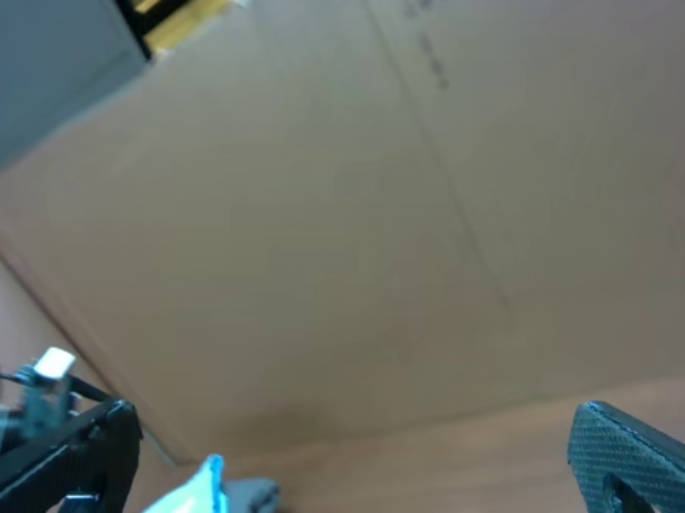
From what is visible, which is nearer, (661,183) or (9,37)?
(661,183)

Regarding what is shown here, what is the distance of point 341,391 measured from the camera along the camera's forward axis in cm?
89.0

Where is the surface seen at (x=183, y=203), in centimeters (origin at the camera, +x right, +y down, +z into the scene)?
(-28.1, -9.5, 82.6)

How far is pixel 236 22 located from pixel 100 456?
706 mm

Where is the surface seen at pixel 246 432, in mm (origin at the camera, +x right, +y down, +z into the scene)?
(-211, 387, 1021)

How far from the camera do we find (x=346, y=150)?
697 mm

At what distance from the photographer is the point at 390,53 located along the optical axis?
62.3cm

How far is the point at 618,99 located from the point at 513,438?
20.43 inches

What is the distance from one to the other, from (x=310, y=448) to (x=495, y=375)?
1.424ft

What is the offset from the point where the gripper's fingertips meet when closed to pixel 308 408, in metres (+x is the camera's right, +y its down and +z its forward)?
(-0.069, 0.271, 0.839)

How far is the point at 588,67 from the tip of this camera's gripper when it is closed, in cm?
61.7

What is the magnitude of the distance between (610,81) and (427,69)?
227 mm

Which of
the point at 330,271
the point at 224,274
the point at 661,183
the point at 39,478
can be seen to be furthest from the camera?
the point at 224,274

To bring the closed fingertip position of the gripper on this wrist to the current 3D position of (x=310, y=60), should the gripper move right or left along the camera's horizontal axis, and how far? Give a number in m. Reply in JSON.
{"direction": "left", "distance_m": 0.048}

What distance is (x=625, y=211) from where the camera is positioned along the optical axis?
0.612m

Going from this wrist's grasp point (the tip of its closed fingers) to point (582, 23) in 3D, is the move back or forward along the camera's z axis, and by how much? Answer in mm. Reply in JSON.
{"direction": "forward", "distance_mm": 449}

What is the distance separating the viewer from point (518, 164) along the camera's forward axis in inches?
24.82

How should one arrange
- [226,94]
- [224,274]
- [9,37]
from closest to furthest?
1. [226,94]
2. [224,274]
3. [9,37]

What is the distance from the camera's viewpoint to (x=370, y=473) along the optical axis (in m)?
0.814

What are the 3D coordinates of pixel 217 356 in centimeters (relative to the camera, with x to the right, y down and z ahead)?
(-25.5, 20.6, 95.3)

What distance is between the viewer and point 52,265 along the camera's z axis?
99.5 cm

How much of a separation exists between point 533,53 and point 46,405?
70.3 centimetres

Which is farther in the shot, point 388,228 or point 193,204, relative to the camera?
point 193,204

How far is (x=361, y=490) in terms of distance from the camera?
0.786 meters

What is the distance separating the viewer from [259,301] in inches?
33.98

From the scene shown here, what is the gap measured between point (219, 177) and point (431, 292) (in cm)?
40.2
